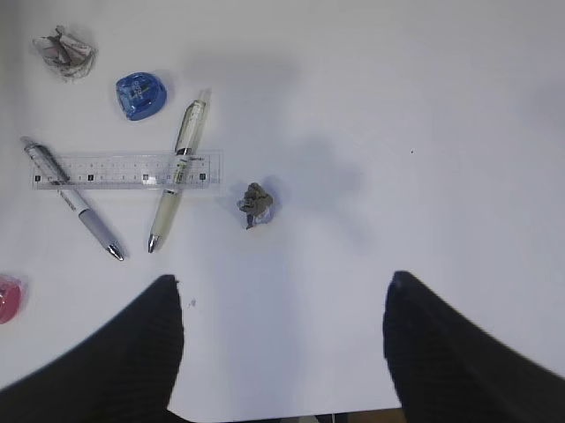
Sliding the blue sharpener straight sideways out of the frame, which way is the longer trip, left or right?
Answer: right
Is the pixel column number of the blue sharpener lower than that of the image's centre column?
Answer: yes
